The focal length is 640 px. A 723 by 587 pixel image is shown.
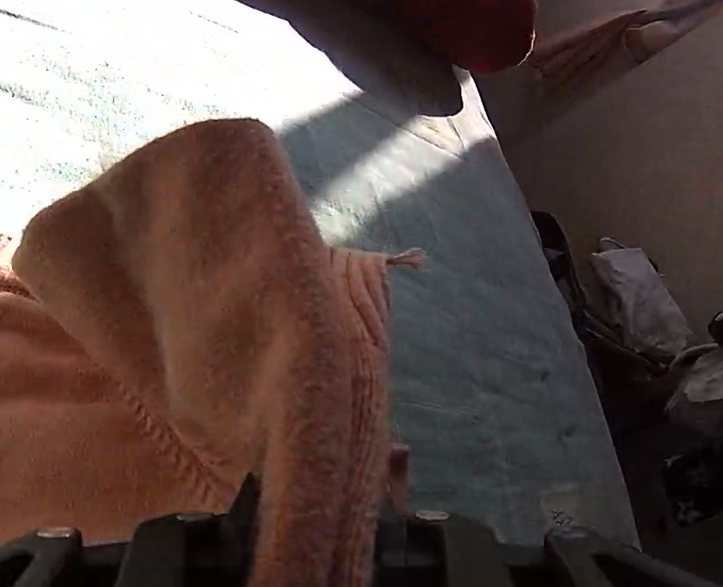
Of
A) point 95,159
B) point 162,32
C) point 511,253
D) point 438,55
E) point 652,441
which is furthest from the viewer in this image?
point 652,441

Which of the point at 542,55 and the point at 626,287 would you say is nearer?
the point at 626,287

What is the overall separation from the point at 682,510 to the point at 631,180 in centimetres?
99.0

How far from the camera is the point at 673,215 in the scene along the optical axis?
5.388 ft

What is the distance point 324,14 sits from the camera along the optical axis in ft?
2.374

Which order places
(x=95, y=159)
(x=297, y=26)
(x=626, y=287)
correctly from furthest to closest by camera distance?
(x=626, y=287) > (x=297, y=26) > (x=95, y=159)

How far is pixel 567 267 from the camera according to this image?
1.268 m

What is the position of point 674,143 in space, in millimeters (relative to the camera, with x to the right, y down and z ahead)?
(917, -446, 1675)

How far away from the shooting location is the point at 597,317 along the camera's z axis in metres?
1.233

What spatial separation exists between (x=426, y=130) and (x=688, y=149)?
1254 mm

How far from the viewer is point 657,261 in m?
1.655

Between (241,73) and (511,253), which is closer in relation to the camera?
(241,73)

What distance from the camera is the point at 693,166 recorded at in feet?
5.330

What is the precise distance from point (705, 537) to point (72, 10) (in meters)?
1.692

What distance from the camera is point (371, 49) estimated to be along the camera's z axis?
2.538 feet

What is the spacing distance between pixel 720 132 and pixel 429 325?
149.7 cm

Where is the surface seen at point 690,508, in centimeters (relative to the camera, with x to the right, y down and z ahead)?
(69.3, 43.3, 114.7)

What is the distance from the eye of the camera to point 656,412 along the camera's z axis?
1240 mm

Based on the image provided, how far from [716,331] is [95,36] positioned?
44.62 inches

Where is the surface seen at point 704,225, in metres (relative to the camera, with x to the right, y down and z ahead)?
(0.947, -0.198, 1.576)

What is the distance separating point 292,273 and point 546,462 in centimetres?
54.4

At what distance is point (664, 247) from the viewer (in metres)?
1.646

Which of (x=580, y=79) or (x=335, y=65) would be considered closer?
(x=335, y=65)
